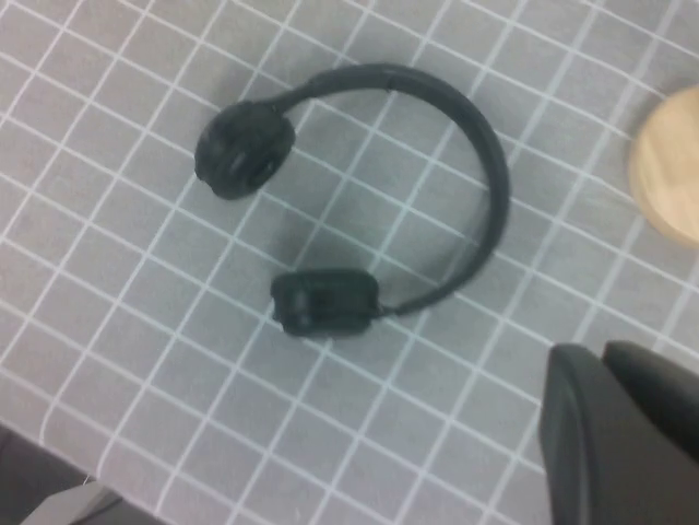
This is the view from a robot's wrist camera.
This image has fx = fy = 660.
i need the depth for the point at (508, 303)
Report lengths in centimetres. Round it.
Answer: Looks like 46 centimetres.
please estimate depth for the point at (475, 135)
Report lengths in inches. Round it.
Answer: The camera is 18 inches from the point at (475, 135).
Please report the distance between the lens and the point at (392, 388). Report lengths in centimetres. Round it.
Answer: Close to 45 centimetres.
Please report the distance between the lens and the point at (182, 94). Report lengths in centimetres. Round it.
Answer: I'd say 49 centimetres.
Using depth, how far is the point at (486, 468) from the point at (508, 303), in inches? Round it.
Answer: 4 inches or so.
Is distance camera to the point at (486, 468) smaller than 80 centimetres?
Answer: Yes.
